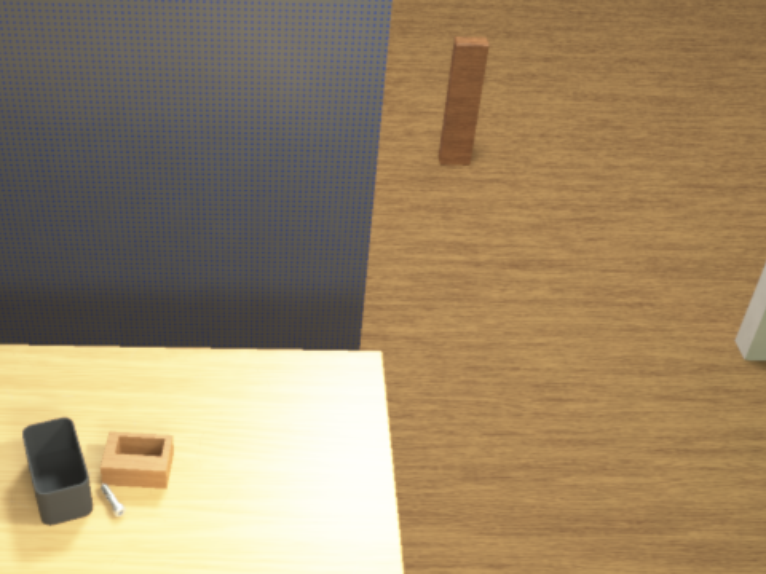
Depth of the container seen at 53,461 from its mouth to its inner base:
5 cm
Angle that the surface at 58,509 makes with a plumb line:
0°
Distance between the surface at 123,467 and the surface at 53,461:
9 cm
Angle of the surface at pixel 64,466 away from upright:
90°
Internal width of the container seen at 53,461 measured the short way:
5 cm
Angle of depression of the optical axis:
39°
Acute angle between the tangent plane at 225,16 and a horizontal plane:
90°
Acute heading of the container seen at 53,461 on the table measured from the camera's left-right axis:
66°
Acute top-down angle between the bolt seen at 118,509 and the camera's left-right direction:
53°
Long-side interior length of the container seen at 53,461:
9 cm
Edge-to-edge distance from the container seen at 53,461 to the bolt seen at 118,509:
1 cm
